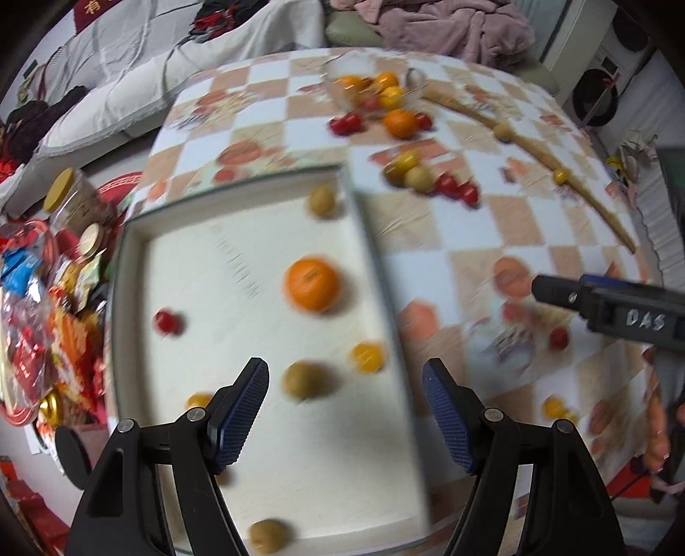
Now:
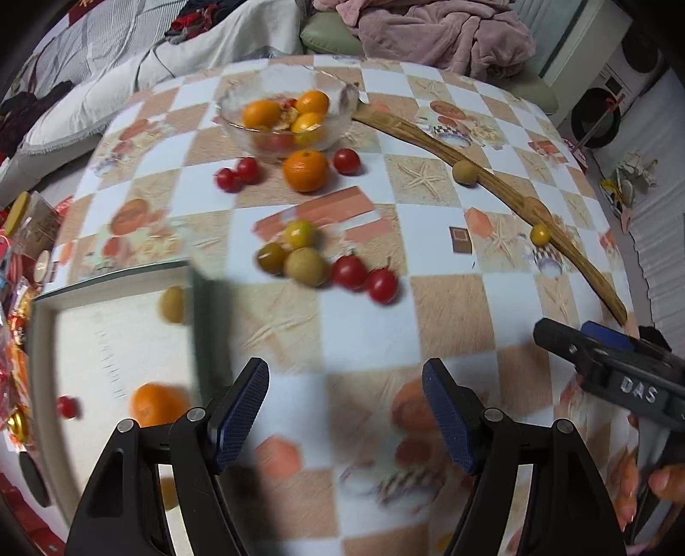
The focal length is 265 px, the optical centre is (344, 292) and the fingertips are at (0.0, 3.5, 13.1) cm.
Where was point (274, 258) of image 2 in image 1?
[398, 171]
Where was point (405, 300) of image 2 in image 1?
[484, 207]
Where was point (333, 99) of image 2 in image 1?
[401, 80]
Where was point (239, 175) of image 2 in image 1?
[347, 125]
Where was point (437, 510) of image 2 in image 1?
[534, 373]
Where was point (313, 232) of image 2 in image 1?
[417, 160]
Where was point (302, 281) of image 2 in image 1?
[417, 189]
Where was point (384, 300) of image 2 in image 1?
[473, 204]
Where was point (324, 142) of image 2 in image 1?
[406, 107]
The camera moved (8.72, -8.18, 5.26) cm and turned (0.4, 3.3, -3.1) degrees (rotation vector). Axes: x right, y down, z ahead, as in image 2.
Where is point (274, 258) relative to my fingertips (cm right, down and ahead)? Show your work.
Same point in image 1: (398, 171)
Lens distortion: too large to triangulate
Depth: about 16.6 cm
Right of the camera: about -4.6 cm
Down from the camera: about -2.2 cm
From the fingertips = (right, down, depth) - fingertips = (-4.6, -2.2, 16.6) - (0.0, 3.5, 13.1) = (-4.6, -5.7, 3.5) cm
Between the fingers? no
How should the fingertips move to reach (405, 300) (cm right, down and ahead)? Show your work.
Same point in image 1: (484, 207)
Lens distortion: too large to triangulate
Depth: about 18.5 cm
Right of the camera = (x - centre x) * depth / focal length = (405 - 344) * 18.5 / 265 = 4.3 cm
Down from the camera = (y - centre y) * depth / focal length = (300 - 292) * 18.5 / 265 = 0.6 cm
From the fingertips = (right, down, depth) - fingertips = (4.3, 0.6, 18.5) - (0.0, 3.5, 13.1) = (4.3, -2.9, 5.4) cm
Between the fingers? no
